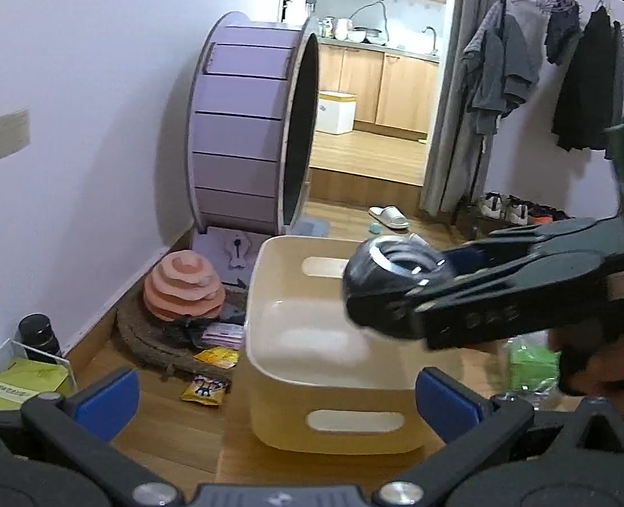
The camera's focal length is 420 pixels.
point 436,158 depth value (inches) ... 77.7
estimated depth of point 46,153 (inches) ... 26.8
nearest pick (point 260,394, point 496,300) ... point 496,300
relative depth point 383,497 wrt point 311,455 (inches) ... -7.3
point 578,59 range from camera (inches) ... 57.6
